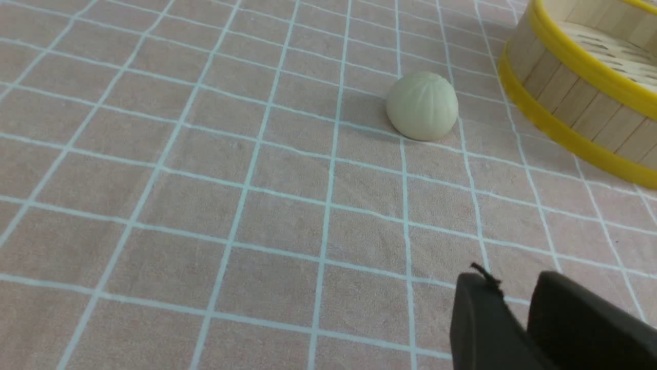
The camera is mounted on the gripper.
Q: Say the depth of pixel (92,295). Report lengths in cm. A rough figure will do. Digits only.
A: 20
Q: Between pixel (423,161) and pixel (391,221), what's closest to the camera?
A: pixel (391,221)
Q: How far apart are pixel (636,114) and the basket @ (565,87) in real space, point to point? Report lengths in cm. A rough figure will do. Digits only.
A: 5
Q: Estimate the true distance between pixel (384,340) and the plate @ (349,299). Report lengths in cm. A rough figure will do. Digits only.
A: Can't see any plate
